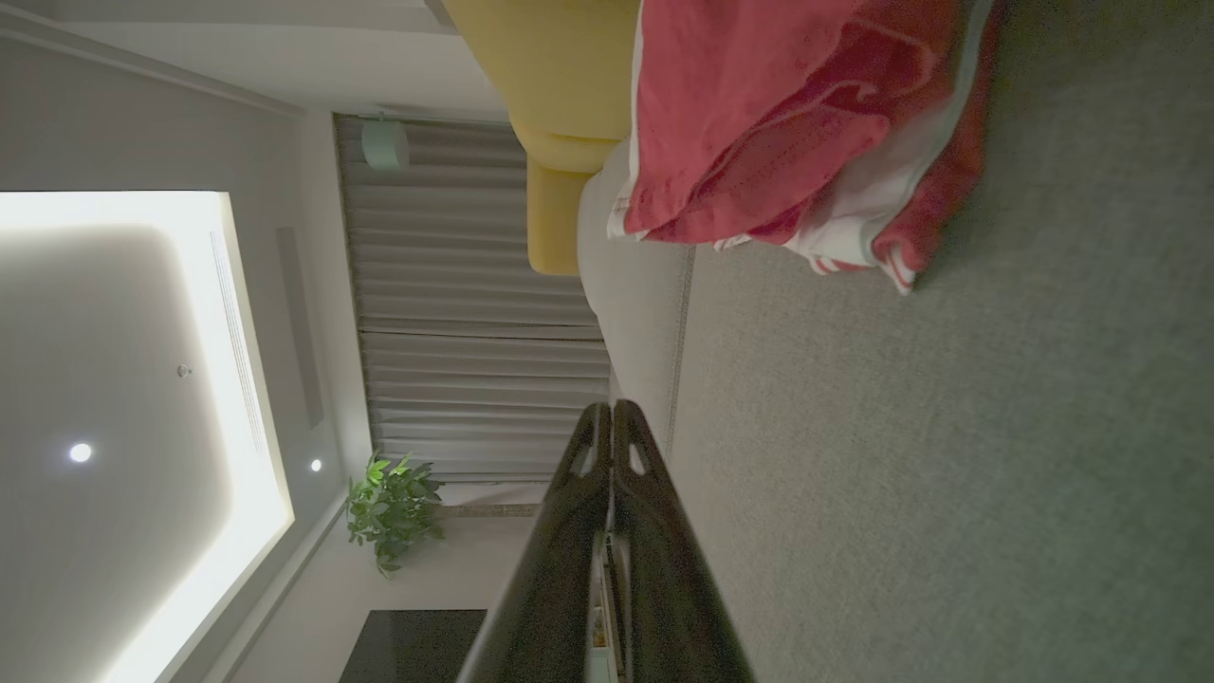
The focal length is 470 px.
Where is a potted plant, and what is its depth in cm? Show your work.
Location: (393, 507)
Opposite edges: (350, 539), (429, 478)
Apparent size = sqrt((429 - 350)^2 + (539 - 478)^2) = 100 px
Physical size: about 69.9 cm
Distance = focal length * physical size / apparent size = 470 * 69.9 / 100 = 328.5 cm
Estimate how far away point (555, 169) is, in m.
2.552
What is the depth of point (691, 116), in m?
0.162
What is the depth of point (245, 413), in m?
2.532
